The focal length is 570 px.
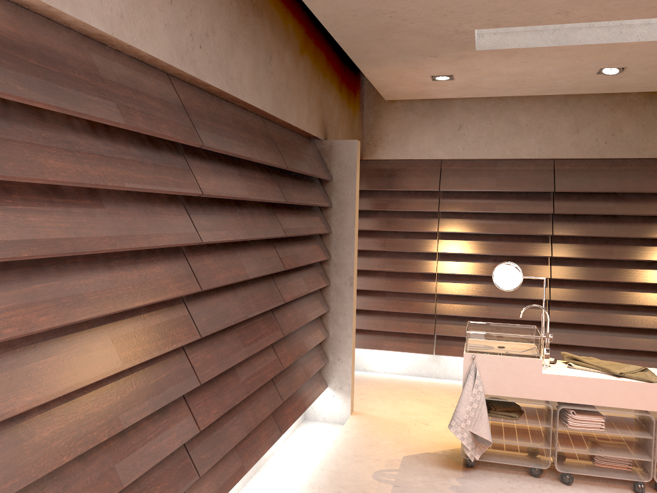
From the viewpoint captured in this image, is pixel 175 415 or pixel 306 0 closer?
pixel 175 415

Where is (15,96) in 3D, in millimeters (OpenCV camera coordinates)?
(-735, -352, 1336)

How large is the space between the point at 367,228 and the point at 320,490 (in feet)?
9.19

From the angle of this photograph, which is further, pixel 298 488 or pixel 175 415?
pixel 298 488

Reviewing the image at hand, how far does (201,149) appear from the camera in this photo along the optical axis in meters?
2.43

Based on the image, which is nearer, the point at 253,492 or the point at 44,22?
the point at 44,22

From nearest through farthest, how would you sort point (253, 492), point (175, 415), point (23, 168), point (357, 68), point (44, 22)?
point (23, 168) < point (44, 22) < point (175, 415) < point (253, 492) < point (357, 68)

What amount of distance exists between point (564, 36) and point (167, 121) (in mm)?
2546

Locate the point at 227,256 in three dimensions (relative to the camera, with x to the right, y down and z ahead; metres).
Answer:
(-0.46, 0.05, 2.60)

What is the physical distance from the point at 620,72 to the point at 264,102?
257cm

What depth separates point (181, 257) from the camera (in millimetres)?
2233

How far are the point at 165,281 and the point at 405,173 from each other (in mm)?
3626

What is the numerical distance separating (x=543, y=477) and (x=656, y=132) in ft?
10.3

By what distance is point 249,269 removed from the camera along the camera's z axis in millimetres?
2755

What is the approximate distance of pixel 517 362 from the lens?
3187 millimetres

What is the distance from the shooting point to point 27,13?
1.56 m

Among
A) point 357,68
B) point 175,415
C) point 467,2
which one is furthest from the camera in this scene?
point 357,68

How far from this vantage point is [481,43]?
11.6 feet

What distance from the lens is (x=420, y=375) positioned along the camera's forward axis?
5.47 m

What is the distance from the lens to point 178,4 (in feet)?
7.06

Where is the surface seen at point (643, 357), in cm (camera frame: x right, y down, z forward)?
(268, 95, 484)

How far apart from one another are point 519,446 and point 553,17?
2.46m

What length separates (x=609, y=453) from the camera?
3105 millimetres
